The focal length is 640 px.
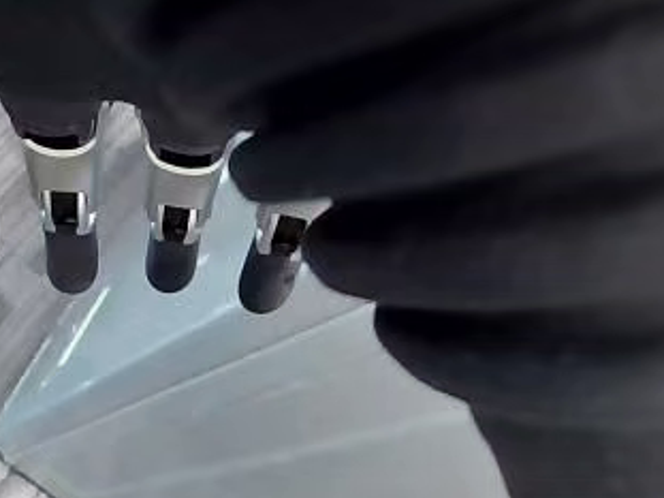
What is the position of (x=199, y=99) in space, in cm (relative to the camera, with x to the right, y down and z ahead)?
(-1.4, -1.5, 6.9)

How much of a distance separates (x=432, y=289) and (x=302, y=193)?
0.058 ft

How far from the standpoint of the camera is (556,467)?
0.085 m

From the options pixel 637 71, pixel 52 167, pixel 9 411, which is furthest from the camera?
pixel 9 411

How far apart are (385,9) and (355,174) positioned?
0.016 meters

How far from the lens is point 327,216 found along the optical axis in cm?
8.1

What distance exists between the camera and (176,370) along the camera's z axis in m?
0.461

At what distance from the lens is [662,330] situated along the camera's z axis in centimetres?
6.9

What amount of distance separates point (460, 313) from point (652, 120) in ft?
0.091

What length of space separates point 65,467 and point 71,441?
0.044 meters

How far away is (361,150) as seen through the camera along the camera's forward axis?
0.065 meters

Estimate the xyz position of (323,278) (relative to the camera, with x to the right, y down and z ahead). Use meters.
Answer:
(-0.001, 0.004, 0.085)

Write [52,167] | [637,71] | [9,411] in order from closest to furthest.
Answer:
[637,71], [52,167], [9,411]

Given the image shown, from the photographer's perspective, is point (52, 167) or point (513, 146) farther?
point (52, 167)

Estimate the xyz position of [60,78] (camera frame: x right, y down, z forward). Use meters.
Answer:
(-0.034, -0.021, 0.081)

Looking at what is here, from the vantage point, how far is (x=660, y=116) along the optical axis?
5.8 centimetres

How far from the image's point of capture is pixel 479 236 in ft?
0.223

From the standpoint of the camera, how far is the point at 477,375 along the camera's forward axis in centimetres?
7.9

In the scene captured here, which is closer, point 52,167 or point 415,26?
point 415,26

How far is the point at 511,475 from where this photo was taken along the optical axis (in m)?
0.090

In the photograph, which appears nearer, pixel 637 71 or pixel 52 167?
pixel 637 71

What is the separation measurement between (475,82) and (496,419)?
4.4 cm
